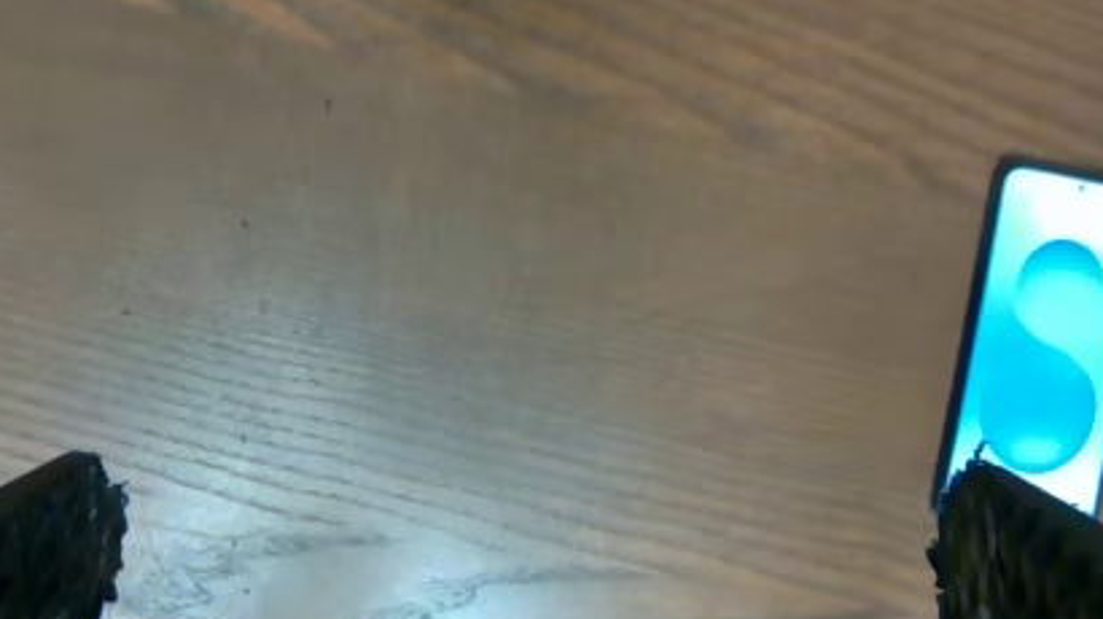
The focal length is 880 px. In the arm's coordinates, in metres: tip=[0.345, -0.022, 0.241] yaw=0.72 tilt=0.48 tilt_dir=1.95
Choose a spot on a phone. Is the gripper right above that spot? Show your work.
Phone: pixel (1063, 240)
Going straight down, the gripper lands at: (421, 281)
Offset right in the image ≈ 0.275 m
Offset up in the image ≈ 0.017 m
Image right, in the arm's axes = (cos(yaw), sin(yaw)) = (cos(0.72), sin(0.72)) = (0.752, 0.659)
Image up, in the arm's axes = (-sin(yaw), cos(yaw)) = (-0.659, 0.752)
Move = offset right · image right + offset up · image up = 0.275 · (0.752, 0.659) + 0.017 · (-0.659, 0.752) = (0.196, 0.194) m
Target = tip + move = (0.345, -0.022) + (0.196, 0.194) = (0.541, 0.172) m
Distance to move = √(0.196² + 0.194²) = 0.276 m
Lined up (within 0.02 m)? 0.276 ≥ 0.02, so no
